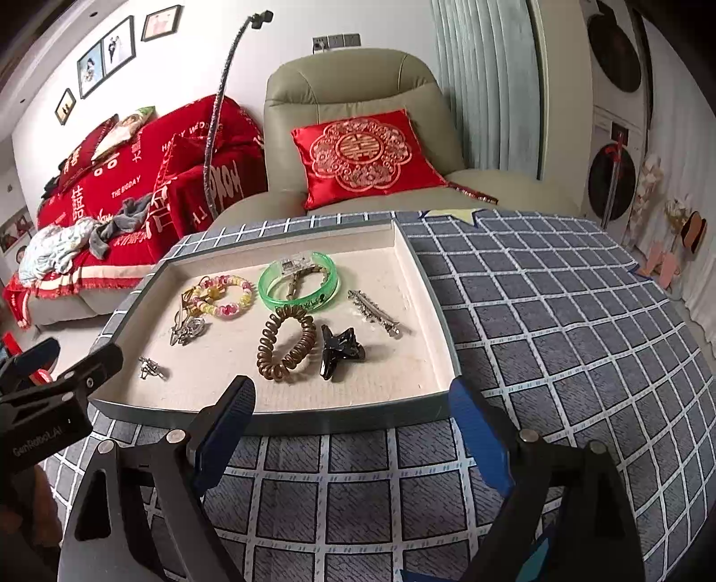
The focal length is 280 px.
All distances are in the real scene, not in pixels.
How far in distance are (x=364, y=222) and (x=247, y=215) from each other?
1.403 feet

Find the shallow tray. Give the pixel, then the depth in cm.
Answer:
(421, 279), 21.1 cm

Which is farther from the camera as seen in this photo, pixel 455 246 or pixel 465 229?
pixel 465 229

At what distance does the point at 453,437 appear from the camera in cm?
14.1

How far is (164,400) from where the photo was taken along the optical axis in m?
0.175

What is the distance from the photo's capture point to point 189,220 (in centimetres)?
71.8

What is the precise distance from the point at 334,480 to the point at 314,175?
792 millimetres

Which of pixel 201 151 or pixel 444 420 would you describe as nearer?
pixel 444 420

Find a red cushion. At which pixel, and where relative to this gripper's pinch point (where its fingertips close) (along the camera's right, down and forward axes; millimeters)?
(363, 156), offset (36, -475, 597)

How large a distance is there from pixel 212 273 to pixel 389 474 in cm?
29.6

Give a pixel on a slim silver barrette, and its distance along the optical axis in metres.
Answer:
(374, 310), 0.217 metres

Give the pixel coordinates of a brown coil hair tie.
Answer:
[284, 345]

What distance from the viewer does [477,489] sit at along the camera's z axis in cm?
11.3

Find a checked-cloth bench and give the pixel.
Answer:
[560,313]

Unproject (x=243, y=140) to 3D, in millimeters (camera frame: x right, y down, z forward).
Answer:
(-539, -828, 1128)

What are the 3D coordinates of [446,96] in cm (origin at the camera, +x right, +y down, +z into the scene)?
(48.6, -105.8, 102.9)

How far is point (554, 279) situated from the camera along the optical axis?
0.234 metres

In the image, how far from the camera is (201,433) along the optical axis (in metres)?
0.069

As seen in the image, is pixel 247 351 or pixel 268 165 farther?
pixel 268 165

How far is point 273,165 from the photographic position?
928 millimetres

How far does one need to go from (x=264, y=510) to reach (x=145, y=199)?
133.4 centimetres

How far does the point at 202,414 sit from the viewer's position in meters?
0.078
